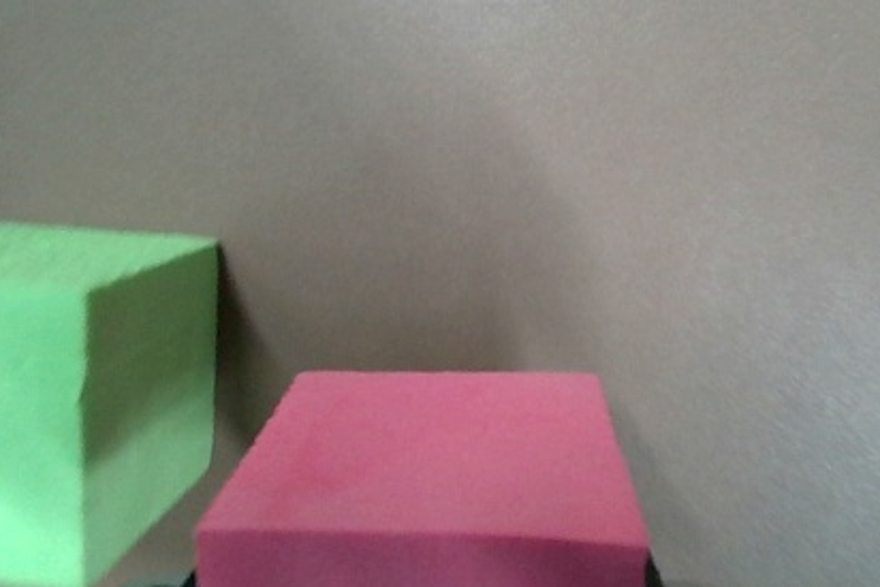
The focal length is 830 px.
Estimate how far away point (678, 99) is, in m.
0.190
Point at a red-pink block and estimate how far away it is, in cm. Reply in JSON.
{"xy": [421, 568], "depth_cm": 10.7}
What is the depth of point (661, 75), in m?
0.190
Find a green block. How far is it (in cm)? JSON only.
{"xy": [7, 378], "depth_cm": 14.9}
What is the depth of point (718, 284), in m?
0.196
